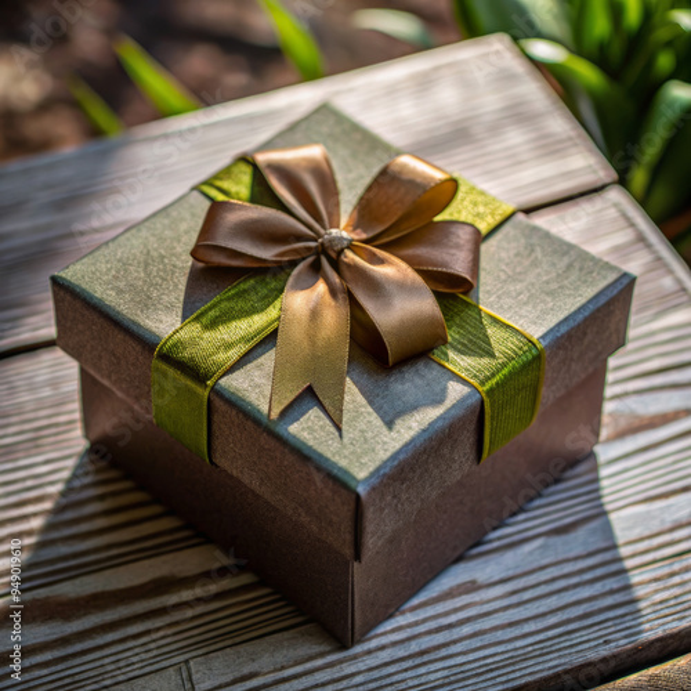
The longest side of the box base at (310, 554) is approximately fifteen centimetres.
Measured from the camera, the brown bow at (347, 266) is forty-six centimetres away.
